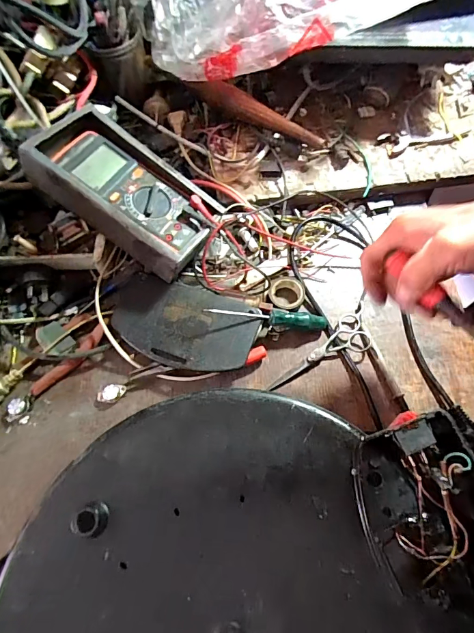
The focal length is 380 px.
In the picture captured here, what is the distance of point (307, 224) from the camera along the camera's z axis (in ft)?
1.671

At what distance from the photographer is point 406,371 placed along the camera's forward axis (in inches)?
17.37

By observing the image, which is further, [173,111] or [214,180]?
[173,111]

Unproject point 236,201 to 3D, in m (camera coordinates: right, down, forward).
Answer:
(0.000, -0.148, 0.495)

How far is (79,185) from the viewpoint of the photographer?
400mm

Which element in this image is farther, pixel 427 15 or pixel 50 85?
pixel 50 85

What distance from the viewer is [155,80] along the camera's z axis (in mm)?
581

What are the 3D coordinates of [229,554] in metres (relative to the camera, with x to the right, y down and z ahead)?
(-0.005, 0.174, 0.281)

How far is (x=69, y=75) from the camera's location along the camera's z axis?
1.709 feet

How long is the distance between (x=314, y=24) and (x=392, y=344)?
35.3 cm

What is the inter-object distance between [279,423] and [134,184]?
31.4cm

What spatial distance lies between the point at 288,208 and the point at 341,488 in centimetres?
36.0

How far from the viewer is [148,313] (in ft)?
1.442

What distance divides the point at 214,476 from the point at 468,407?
30.4 cm

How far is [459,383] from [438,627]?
0.825 ft

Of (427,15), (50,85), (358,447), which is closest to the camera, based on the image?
(358,447)

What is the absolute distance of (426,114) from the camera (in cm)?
55.6

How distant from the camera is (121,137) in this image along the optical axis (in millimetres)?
454

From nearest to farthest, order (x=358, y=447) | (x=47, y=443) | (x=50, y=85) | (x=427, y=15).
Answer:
1. (x=358, y=447)
2. (x=47, y=443)
3. (x=427, y=15)
4. (x=50, y=85)

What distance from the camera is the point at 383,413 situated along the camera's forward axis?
16.60 inches

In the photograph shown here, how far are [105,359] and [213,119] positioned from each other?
1.322 feet

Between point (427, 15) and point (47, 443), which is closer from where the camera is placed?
point (47, 443)

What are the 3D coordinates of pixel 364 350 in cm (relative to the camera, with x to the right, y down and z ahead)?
(14.6, 3.9, 44.0)
